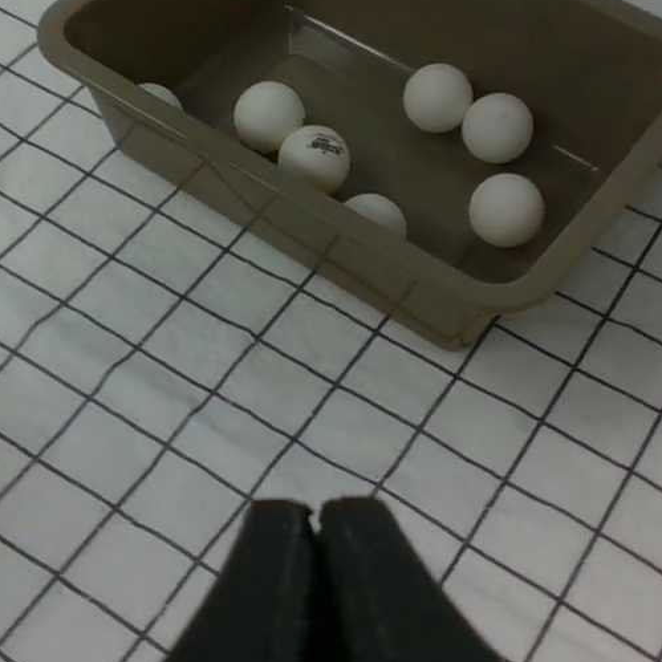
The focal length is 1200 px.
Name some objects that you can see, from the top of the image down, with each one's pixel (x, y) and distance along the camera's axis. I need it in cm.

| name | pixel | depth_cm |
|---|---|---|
| white ball | [438, 97] | 70.2 |
| white ball | [265, 113] | 69.7 |
| white ball | [496, 129] | 68.5 |
| white ball | [316, 154] | 67.2 |
| white ball | [378, 208] | 64.6 |
| white ball | [506, 210] | 64.6 |

